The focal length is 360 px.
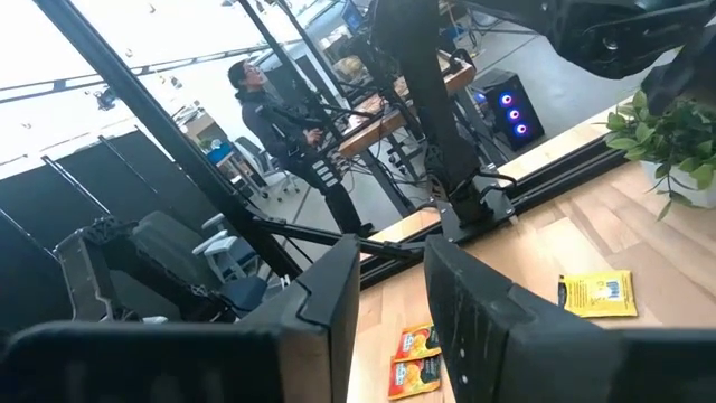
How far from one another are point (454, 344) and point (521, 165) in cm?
72.4

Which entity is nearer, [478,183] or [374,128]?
[478,183]

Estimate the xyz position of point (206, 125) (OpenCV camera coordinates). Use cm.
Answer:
(-202.7, -99.7, 490.0)

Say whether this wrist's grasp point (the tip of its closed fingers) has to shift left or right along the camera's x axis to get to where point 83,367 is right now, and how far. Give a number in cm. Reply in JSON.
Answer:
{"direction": "left", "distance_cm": 3.7}

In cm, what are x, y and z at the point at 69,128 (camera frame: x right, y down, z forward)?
(-233.1, -58.1, 293.0)

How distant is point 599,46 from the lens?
9.69 inches

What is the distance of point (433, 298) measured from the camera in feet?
0.314

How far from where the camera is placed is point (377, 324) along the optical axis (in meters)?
0.609

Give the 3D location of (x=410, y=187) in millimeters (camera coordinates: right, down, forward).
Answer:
(335, -76, 2275)

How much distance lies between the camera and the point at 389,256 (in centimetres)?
68.9

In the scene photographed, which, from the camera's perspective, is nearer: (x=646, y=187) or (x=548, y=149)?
(x=646, y=187)

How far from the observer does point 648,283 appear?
0.388 meters

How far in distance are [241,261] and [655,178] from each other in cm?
233.2

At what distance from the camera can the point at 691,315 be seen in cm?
34.0

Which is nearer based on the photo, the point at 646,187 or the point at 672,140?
the point at 672,140

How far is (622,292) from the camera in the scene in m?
0.392

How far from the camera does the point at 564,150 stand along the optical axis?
2.243ft

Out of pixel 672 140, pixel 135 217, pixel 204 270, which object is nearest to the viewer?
pixel 672 140

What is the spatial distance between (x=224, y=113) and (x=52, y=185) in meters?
2.723

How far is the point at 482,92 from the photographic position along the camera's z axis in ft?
8.407

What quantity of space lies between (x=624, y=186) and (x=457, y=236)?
0.255 meters

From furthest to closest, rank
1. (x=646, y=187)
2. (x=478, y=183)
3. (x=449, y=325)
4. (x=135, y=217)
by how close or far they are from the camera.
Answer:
(x=135, y=217)
(x=478, y=183)
(x=646, y=187)
(x=449, y=325)

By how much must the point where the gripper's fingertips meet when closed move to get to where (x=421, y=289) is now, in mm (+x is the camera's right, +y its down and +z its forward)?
(99, 133, 504)

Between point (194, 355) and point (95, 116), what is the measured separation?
3955mm

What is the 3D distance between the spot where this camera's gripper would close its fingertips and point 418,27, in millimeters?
394

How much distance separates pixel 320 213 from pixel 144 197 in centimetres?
154.4

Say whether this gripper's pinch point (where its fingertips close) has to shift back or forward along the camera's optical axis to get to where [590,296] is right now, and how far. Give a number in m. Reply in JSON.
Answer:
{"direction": "forward", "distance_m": 0.303}
